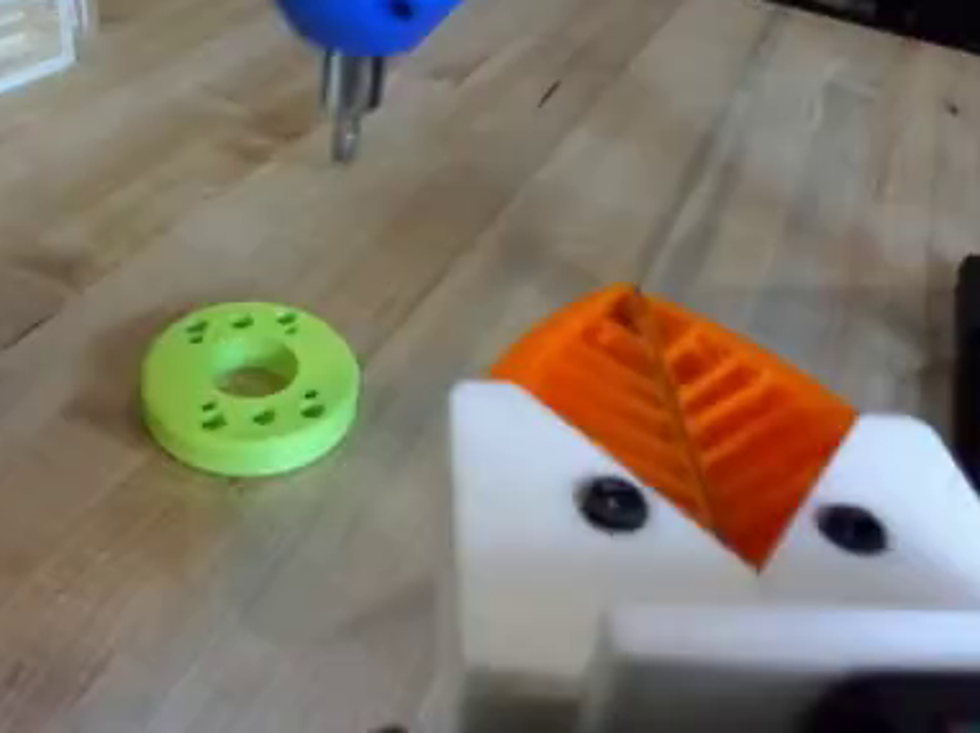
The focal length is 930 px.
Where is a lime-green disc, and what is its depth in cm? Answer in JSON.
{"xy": [250, 372], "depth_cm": 39.7}
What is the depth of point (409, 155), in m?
0.582
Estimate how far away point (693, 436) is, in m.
0.134
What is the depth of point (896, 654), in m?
0.081
